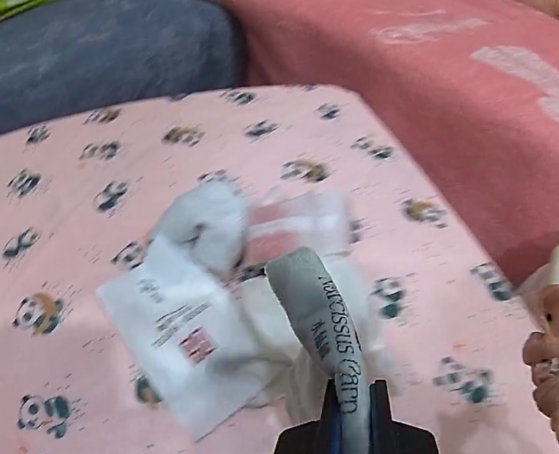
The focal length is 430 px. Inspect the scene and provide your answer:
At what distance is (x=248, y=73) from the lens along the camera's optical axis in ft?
2.436

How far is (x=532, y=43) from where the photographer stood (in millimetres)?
582

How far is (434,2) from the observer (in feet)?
2.142

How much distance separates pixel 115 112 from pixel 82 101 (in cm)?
19.4

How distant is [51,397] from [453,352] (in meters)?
0.237

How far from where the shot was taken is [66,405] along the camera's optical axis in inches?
7.89

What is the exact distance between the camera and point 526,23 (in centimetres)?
67.7

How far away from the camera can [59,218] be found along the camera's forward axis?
29.4 cm

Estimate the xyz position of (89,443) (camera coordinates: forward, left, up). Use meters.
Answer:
(0.188, 0.104, -0.105)

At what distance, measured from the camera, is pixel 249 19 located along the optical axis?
2.079 feet

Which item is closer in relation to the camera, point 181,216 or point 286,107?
point 181,216

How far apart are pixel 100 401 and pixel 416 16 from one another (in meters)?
0.616

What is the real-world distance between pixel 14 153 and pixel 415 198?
36.9cm

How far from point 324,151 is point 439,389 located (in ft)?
0.730

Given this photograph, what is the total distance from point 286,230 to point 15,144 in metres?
0.309

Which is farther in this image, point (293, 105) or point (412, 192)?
point (293, 105)

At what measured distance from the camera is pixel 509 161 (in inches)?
16.26

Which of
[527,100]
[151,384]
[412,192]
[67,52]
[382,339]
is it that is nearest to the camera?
[151,384]

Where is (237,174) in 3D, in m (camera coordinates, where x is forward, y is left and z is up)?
(0.337, 0.034, 0.041)

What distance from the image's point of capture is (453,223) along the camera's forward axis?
0.316 metres

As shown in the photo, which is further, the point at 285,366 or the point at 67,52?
the point at 67,52

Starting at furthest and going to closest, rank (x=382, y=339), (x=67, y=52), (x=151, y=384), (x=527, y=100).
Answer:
(x=67, y=52) → (x=527, y=100) → (x=382, y=339) → (x=151, y=384)

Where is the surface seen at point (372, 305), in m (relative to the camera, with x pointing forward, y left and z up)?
(0.258, -0.057, -0.048)
